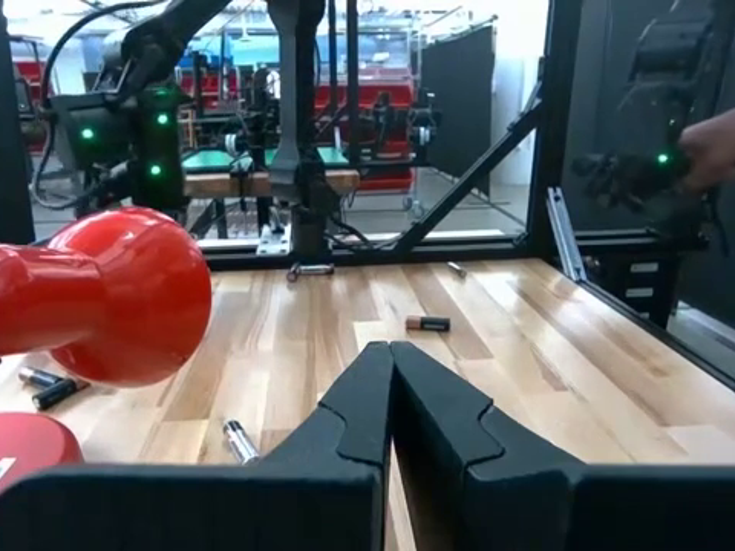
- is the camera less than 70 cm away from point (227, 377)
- Yes.
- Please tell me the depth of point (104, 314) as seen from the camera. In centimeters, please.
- Close to 27.8 cm.
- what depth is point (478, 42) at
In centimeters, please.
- Its depth is about 350.9 cm.
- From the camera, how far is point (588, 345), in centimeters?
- I'd estimate 52.3 cm.
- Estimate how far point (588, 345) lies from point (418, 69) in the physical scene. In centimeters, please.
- They're about 377.0 cm apart.
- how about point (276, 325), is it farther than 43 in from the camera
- No.
